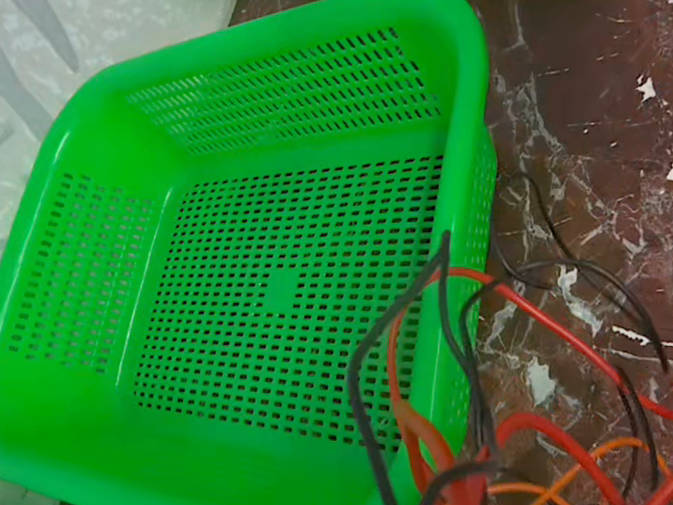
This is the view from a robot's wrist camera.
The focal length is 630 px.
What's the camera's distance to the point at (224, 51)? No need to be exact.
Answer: Its depth is about 405 millimeters.
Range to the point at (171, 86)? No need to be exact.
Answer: Roughly 456 millimeters.
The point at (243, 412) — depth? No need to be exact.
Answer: 429 millimeters.
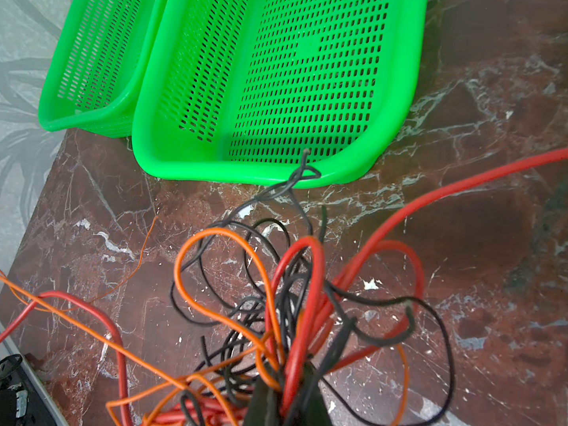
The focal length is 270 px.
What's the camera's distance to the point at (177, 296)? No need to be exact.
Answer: Its depth is about 324 millimeters.
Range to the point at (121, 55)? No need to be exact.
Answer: Roughly 510 millimeters.
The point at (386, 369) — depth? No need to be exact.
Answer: 205 millimeters.
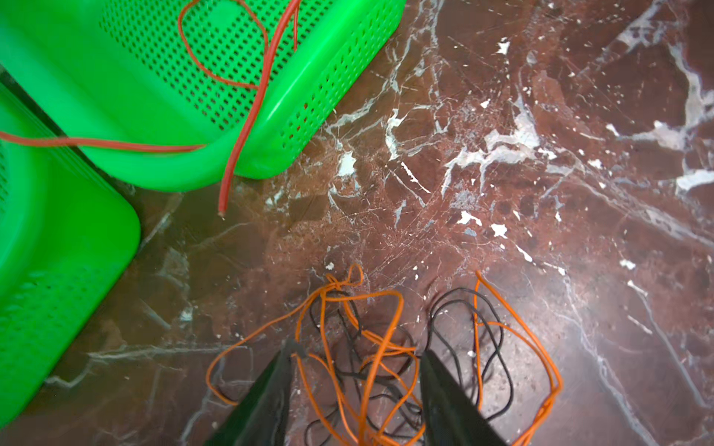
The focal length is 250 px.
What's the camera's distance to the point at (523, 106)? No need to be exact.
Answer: Its depth is about 195 millimeters.
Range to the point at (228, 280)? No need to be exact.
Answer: Roughly 203 millimeters.
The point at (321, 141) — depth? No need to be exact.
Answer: 213 millimeters.
